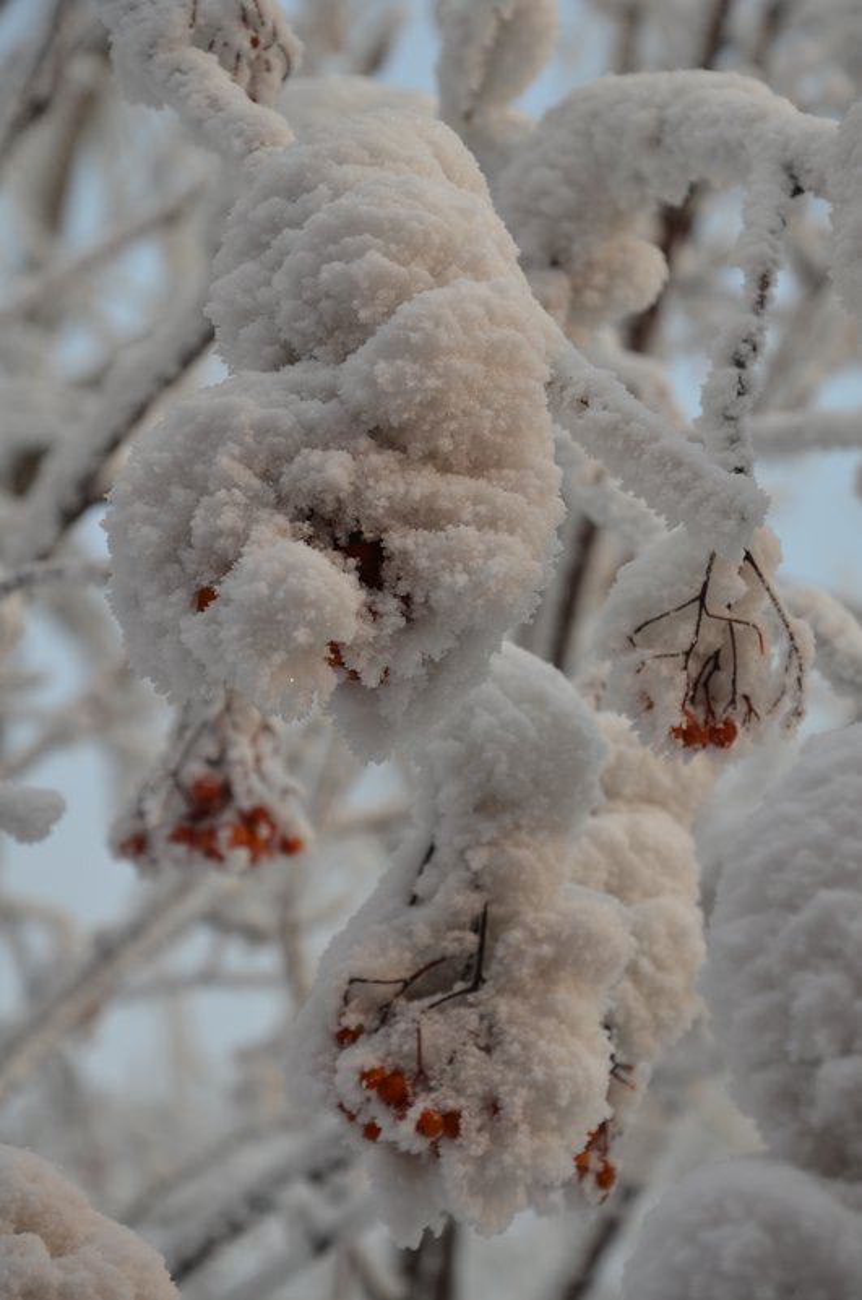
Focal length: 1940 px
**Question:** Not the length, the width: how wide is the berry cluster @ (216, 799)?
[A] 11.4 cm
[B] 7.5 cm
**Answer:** B

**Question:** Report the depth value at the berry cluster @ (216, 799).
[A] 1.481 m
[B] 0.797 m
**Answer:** B

